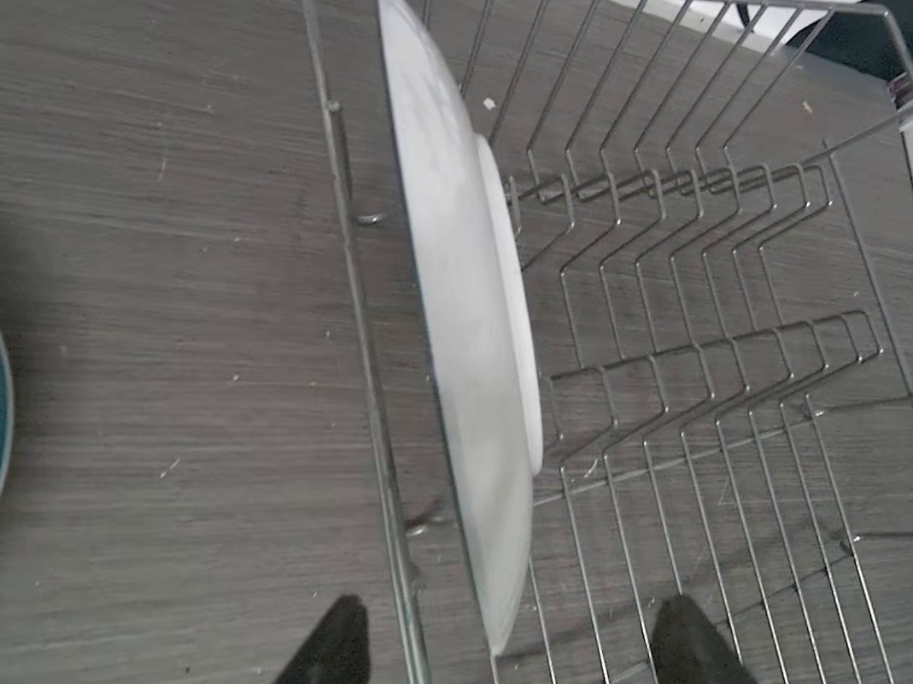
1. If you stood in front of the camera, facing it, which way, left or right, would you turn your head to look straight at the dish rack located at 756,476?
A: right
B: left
B
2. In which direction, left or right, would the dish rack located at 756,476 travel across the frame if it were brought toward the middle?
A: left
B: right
A
